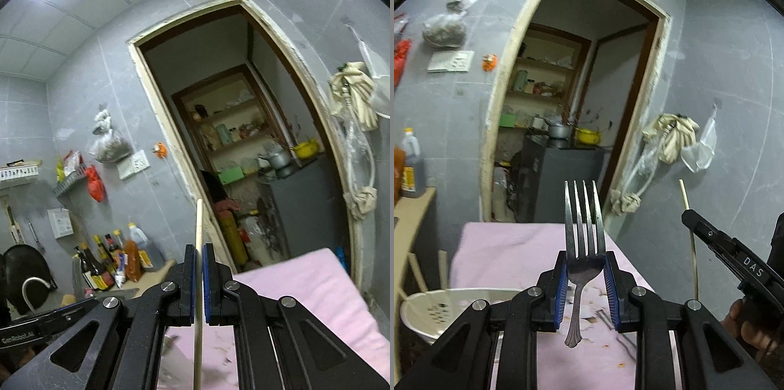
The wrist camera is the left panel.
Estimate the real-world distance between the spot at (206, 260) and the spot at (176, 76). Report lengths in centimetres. 227.9cm
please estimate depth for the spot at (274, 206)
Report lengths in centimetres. 110.4cm
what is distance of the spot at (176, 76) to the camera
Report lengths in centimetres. 185.1cm
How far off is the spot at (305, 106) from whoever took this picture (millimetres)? 1023mm
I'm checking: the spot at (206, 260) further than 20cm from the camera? No
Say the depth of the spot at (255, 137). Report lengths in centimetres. 192.0cm
